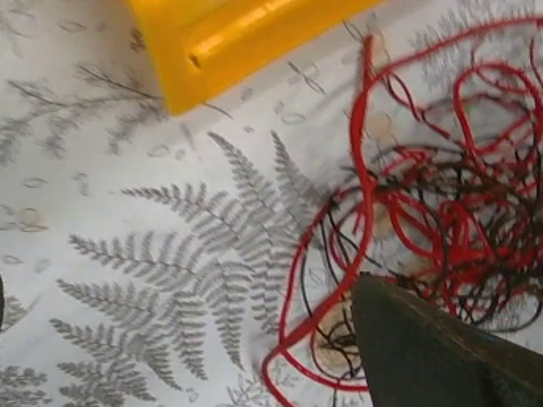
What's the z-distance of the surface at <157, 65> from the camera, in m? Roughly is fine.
0.19 m.
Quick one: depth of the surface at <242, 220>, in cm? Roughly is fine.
27 cm.
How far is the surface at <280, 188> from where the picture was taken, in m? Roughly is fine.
0.28 m.
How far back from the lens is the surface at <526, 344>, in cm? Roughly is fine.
35 cm.
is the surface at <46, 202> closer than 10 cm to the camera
No.
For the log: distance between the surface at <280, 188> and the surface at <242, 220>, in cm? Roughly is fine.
2 cm.
